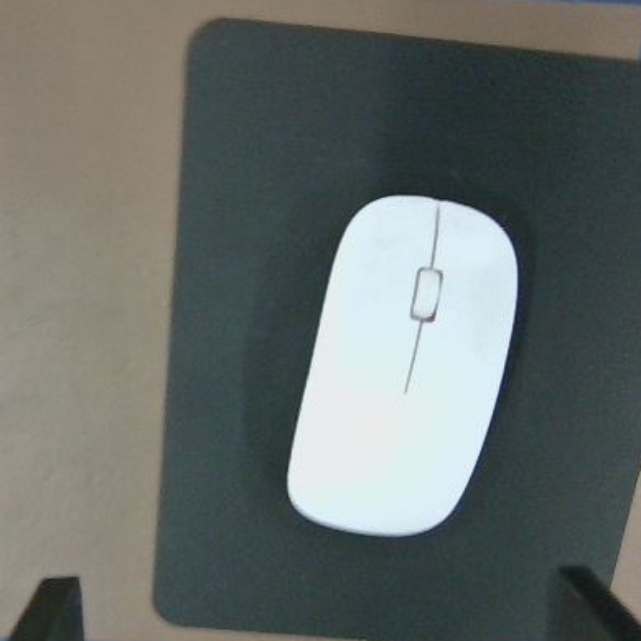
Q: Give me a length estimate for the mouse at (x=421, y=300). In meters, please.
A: Estimated 0.114m.
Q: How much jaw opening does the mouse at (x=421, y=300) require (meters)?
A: Something like 0.061m.
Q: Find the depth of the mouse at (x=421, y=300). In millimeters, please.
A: I'd estimate 239mm.
